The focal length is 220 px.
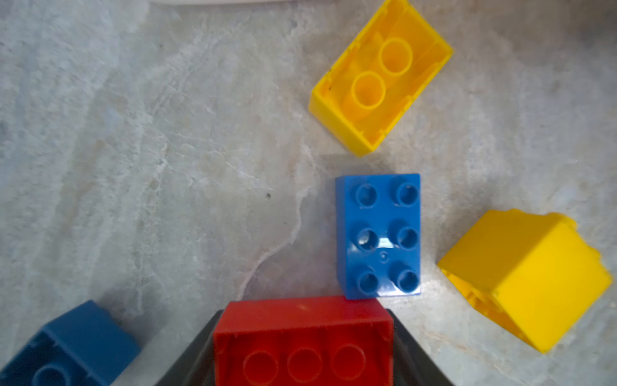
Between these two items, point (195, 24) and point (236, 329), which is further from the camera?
point (195, 24)

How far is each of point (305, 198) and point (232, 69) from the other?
66 millimetres

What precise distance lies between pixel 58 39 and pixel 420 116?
16.9 cm

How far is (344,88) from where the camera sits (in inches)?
3.44

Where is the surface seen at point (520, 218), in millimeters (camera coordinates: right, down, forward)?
(95, 9, 94)

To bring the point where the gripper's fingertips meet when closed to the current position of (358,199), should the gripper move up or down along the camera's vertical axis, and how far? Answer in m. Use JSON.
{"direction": "up", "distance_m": 0.050}

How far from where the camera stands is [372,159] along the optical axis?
4.19 inches

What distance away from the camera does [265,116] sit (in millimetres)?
103

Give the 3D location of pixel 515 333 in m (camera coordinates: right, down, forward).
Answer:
(0.088, 0.053, 0.089)

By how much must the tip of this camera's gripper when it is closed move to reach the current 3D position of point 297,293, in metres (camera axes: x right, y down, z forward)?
(-0.003, -0.007, 0.013)

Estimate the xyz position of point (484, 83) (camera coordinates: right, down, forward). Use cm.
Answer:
(9.0, -5.3, 10.8)

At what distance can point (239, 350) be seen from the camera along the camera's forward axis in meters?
0.080

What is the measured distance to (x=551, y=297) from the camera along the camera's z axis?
8.1 centimetres

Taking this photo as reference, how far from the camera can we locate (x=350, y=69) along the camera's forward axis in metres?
0.086

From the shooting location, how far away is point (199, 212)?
103mm

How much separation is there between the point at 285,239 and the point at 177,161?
0.200 feet

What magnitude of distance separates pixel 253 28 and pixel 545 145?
0.156 metres

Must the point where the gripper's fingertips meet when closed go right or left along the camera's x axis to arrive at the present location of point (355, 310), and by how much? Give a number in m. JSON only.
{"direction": "right", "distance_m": 0.021}

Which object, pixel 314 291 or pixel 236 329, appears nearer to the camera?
pixel 236 329

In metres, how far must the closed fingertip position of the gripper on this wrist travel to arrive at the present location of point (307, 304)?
0.011

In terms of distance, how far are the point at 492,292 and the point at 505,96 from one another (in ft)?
0.298

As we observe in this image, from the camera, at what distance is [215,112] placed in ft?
0.332

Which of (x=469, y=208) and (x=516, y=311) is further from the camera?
(x=469, y=208)

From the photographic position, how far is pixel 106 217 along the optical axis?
0.101 metres

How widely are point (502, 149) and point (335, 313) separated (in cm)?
11.3
